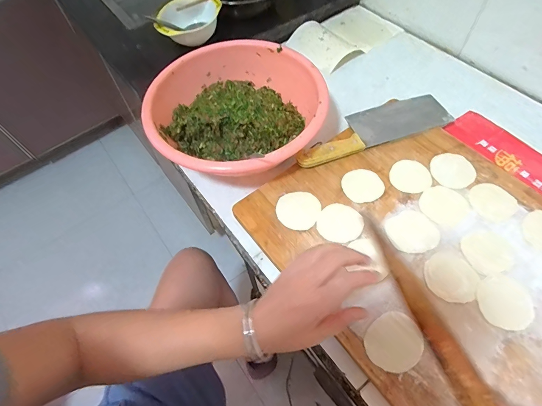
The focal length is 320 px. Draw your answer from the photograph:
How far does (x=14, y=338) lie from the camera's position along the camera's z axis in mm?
292

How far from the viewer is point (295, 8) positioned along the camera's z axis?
781 mm

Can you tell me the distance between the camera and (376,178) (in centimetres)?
50.4

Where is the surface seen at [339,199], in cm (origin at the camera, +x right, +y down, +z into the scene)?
(10.4, -0.5, 48.9)

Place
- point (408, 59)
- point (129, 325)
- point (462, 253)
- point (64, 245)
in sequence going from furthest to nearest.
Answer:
point (64, 245) → point (408, 59) → point (462, 253) → point (129, 325)

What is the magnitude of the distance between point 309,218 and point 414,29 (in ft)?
1.86

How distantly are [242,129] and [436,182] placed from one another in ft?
1.05

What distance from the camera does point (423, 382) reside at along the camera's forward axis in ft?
1.19

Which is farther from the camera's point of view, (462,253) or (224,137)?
(224,137)

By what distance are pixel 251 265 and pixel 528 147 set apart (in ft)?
1.66

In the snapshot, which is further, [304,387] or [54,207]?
[54,207]

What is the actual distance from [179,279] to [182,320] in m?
0.36

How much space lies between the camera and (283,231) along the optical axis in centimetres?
47.0

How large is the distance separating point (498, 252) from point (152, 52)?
28.86 inches

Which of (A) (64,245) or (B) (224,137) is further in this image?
(A) (64,245)

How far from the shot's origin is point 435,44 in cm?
70.9

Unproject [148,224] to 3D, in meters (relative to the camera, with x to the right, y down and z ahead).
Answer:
(-0.541, 0.094, 1.427)

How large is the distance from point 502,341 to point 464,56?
0.57 meters

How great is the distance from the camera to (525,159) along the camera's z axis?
53.4cm

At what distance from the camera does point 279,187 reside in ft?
1.67

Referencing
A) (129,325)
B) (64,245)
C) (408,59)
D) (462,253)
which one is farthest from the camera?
(64,245)

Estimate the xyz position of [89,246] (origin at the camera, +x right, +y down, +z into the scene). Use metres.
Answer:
(-0.810, 0.194, 1.444)

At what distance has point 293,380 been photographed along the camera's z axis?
1.00 m
